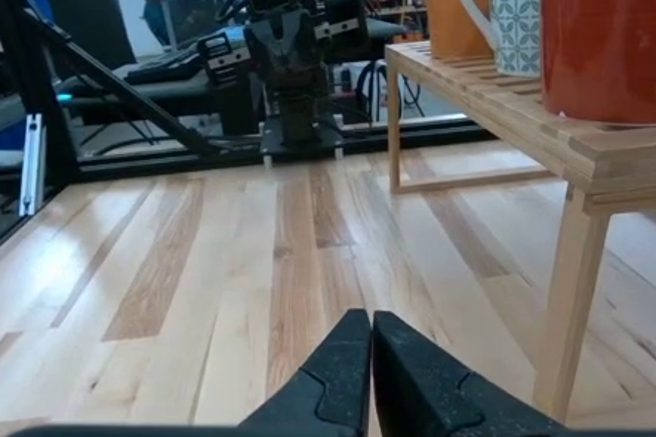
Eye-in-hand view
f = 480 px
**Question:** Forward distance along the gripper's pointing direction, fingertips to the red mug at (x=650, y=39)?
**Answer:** About 10.7 centimetres.

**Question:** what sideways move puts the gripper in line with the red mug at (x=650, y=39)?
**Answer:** Right by 11.5 centimetres.

